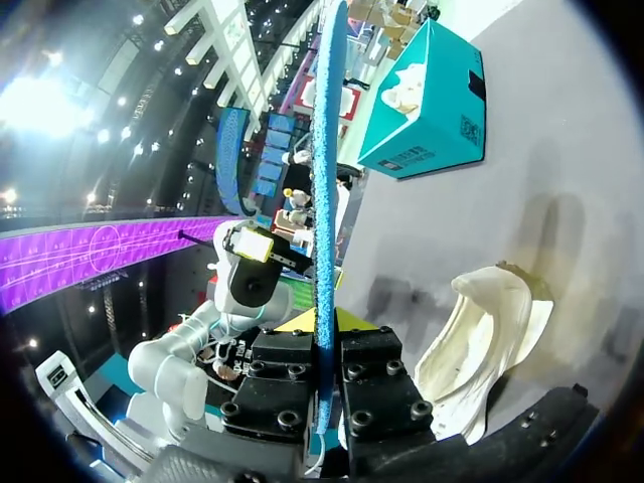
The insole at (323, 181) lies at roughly 7.2 cm from the camera.
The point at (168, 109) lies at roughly 388.0 cm from the camera.
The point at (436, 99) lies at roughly 24.6 cm from the camera.
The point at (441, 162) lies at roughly 36.1 cm from the camera.
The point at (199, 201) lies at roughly 680.0 cm from the camera.
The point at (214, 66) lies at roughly 445.9 cm from the camera.
